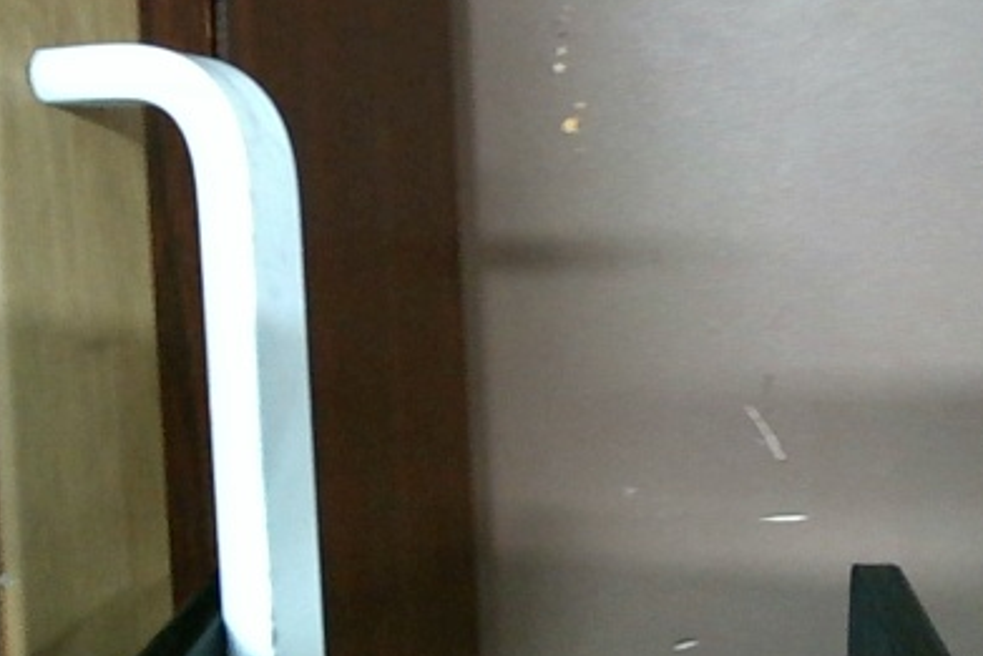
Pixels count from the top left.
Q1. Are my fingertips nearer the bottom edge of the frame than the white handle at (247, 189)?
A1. Yes.

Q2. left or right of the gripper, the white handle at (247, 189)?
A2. From what I can see, left.

